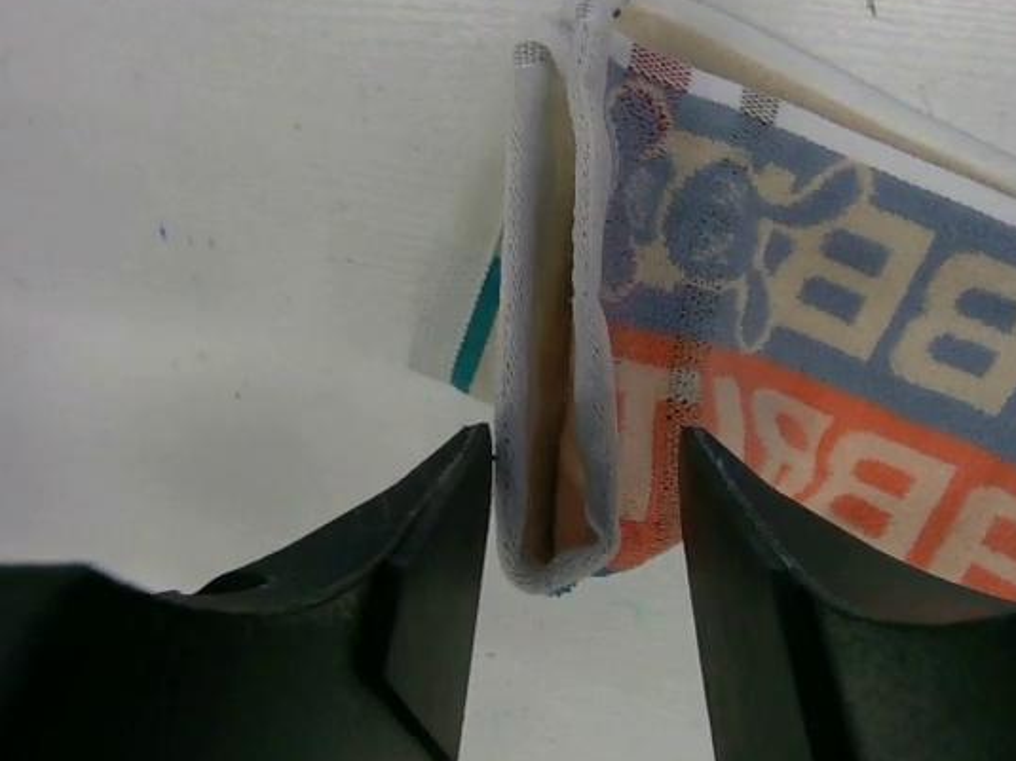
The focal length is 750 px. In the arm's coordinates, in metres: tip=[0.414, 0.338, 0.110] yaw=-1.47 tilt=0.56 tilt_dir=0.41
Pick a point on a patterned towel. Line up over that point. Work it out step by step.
Patterned towel: at (937, 352)
Where the gripper would land: (599, 407)
Offset right in the image ≈ 0.085 m
Offset up in the image ≈ -0.004 m
Image right, in the arm's axes = (cos(yaw), sin(yaw)) = (cos(-1.47), sin(-1.47)) = (0.101, -0.995)
Image up, in the arm's axes = (-sin(yaw), cos(yaw)) = (0.995, 0.101)
Move = offset right * image right + offset up * image up = 0.085 * (0.101, -0.995) + (-0.004) * (0.995, 0.101) = (0.005, -0.085) m
Goal = tip + move = (0.414, 0.338) + (0.005, -0.085) = (0.419, 0.253) m
Length of the move = sqrt(0.005^2 + (-0.085)^2) = 0.085 m
Lined up already (within 0.02 m)? 0.085 >= 0.02, so no
